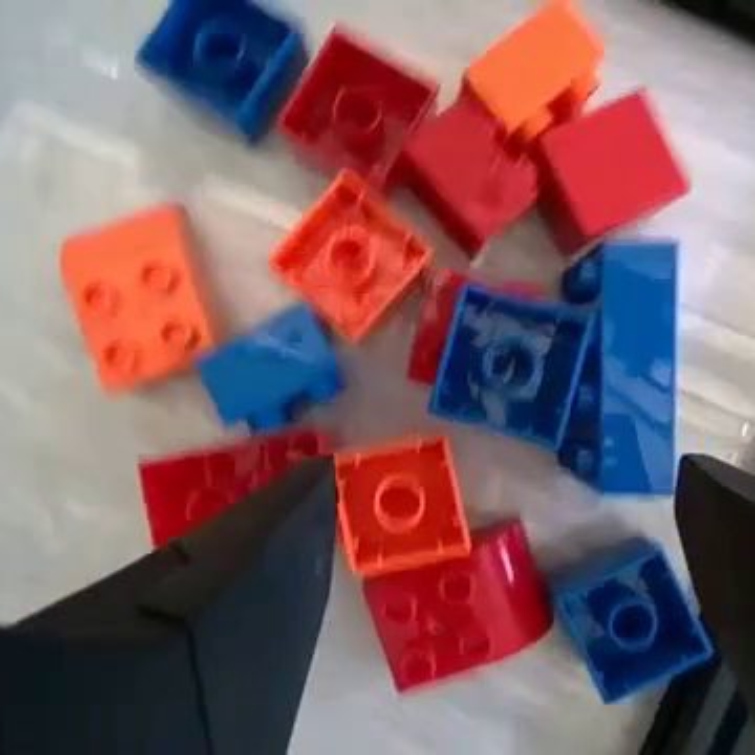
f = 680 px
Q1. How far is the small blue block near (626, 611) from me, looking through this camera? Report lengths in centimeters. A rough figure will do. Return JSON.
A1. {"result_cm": 18}

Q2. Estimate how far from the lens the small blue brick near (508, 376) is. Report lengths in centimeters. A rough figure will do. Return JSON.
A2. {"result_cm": 18}

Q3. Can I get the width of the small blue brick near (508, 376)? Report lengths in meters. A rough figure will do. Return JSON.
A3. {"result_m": 0.03}

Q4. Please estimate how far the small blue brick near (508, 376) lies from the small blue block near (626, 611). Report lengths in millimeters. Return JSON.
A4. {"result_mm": 69}

